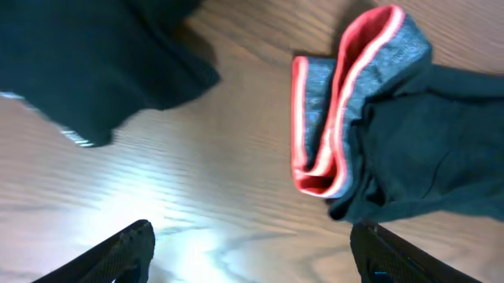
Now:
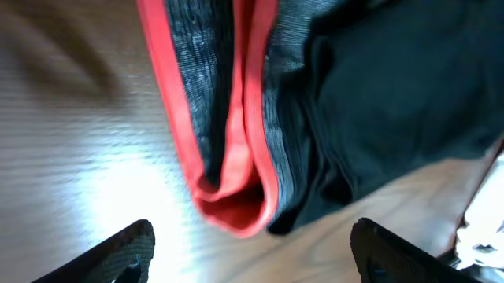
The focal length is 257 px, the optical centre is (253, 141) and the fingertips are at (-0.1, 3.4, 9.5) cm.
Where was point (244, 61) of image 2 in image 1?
[335, 109]
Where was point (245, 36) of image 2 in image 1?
[336, 99]
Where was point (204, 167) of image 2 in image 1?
[306, 160]
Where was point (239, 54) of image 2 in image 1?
[332, 105]
